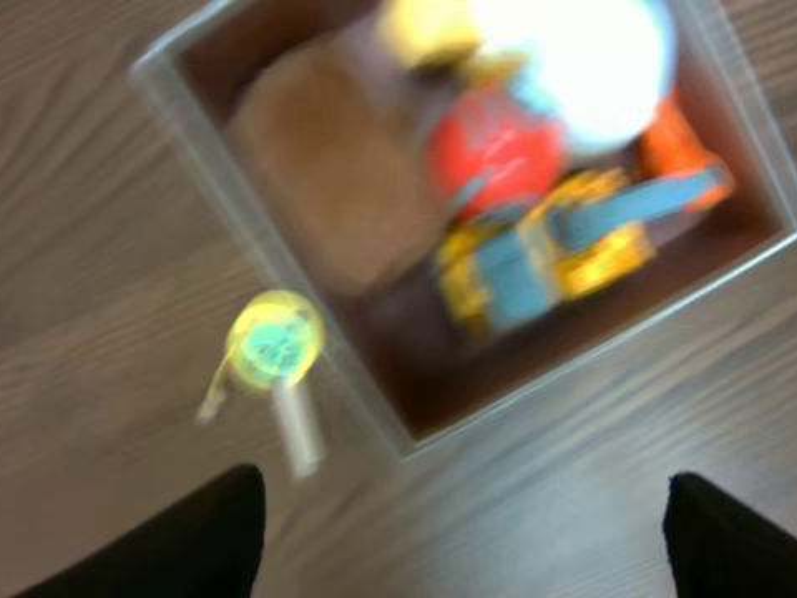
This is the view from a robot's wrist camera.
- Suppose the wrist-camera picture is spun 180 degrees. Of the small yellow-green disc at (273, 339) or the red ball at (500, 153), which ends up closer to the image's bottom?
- the red ball
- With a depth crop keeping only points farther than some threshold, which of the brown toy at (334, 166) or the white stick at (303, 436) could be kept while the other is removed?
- the white stick
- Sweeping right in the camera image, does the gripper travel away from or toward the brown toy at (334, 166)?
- away from
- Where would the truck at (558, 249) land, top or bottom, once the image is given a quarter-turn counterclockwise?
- top
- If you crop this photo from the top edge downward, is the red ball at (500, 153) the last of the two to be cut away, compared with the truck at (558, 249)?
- no
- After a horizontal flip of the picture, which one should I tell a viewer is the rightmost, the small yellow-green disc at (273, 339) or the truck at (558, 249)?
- the small yellow-green disc
